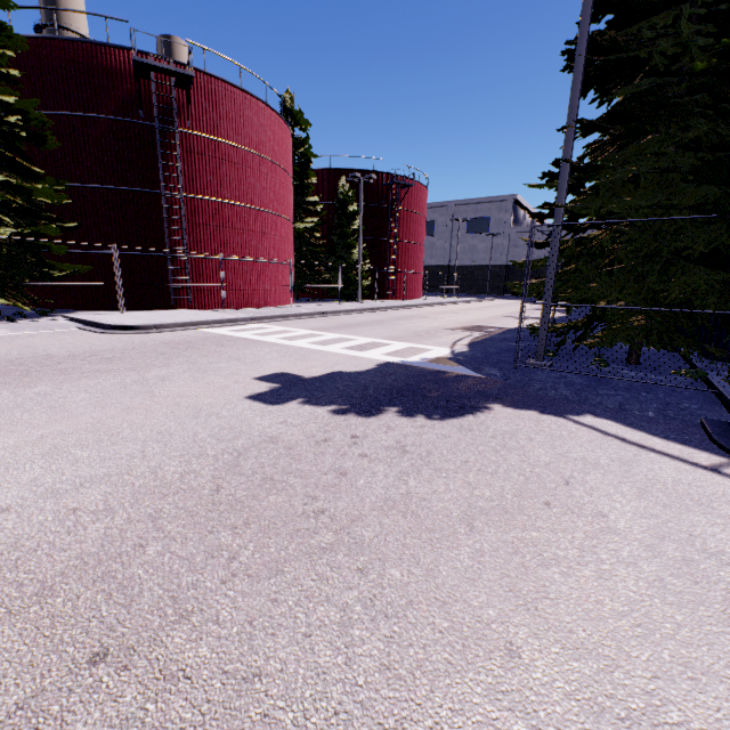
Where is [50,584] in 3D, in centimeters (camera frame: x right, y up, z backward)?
(-204, -142, -237)

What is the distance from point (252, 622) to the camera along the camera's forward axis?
214 cm

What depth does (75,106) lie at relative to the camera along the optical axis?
17.1 meters

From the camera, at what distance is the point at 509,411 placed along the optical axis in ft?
19.2

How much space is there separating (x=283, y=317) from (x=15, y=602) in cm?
1652

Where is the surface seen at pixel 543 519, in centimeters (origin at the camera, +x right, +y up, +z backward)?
(155, -134, -316)

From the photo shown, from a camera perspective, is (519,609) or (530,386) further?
(530,386)

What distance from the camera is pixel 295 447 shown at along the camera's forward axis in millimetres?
4383

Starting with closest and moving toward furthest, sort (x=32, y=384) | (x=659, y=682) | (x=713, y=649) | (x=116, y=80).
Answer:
(x=659, y=682) < (x=713, y=649) < (x=32, y=384) < (x=116, y=80)

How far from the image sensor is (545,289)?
8.36 metres

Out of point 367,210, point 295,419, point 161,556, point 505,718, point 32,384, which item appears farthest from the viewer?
point 367,210

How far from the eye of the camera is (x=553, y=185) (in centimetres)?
886

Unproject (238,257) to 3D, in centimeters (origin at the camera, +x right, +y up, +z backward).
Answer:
(-759, 649, -2198)

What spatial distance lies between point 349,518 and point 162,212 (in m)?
21.2

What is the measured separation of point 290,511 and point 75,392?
5262mm

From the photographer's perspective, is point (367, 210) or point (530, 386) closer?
point (530, 386)

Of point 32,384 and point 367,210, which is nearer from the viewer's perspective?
point 32,384

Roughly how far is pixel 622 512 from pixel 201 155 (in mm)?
23295

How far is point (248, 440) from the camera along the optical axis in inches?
179

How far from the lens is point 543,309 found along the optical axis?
8.46 metres

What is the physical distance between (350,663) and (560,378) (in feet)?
23.5

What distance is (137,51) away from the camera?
17266mm

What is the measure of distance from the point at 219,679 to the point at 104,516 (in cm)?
191
